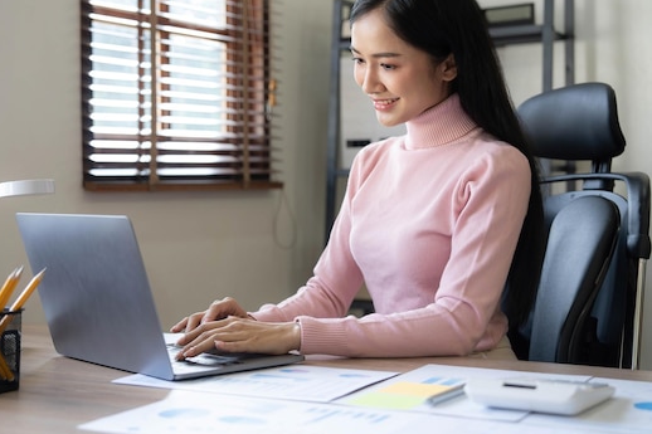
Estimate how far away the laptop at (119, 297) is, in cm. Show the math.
Edges: (16, 214), (302, 358)
True size across the line of sight ≈ 42.2 cm
Size in the image = √((302 − 16)² + (358 − 214)²) = 320 px
Focal length ≈ 960 px
Depth = focal length × true size ÷ size in the image = 960 × 42.2 ÷ 320 = 126.6 cm
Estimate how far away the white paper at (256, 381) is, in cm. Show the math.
Edges: (112, 381), (381, 381)
True size across the line of sight ≈ 33.4 cm
Size in the image = 381 − 112 = 269 px
Depth = focal length × true size ÷ size in the image = 960 × 33.4 ÷ 269 = 119.2 cm
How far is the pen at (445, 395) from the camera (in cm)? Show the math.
Edges: (426, 402), (465, 385)
True size across the line of sight ≈ 4.7 cm
Size in the image = √((465 − 426)² + (402 − 385)²) = 43 px
Depth = focal length × true size ÷ size in the image = 960 × 4.7 ÷ 43 = 104.9 cm
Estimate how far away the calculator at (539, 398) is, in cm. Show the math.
Edges: (464, 389), (610, 398)
True size across the line of sight ≈ 15.6 cm
Size in the image = √((610 − 464)² + (398 − 389)²) = 146 px
Depth = focal length × true size ÷ size in the image = 960 × 15.6 ÷ 146 = 102.6 cm
